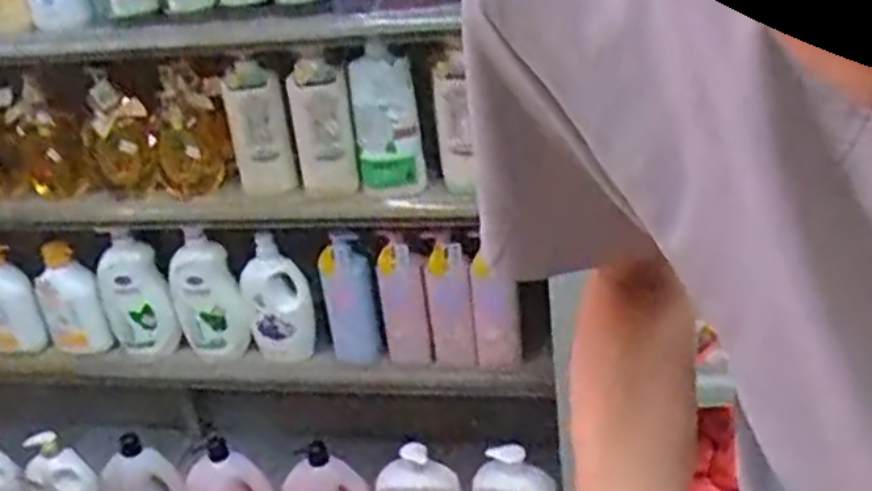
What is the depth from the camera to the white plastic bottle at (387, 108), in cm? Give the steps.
Opposite edges: (375, 39), (396, 194)
Actual size across the view ≈ 22.1 cm
Size in pixels = √((396 − 375)² + (194 − 39)²) = 156 px
Focal length ≈ 870 px
Depth = focal length × actual size ÷ size in pixels = 870 × 22.1 ÷ 156 = 123.2 cm
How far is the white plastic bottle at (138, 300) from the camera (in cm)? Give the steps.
Opposite edges: (113, 227), (154, 356)
Actual size across the view ≈ 22.8 cm
Size in pixels = √((154 − 113)² + (356 − 227)²) = 135 px
Depth = focal length × actual size ÷ size in pixels = 870 × 22.8 ÷ 135 = 146.9 cm
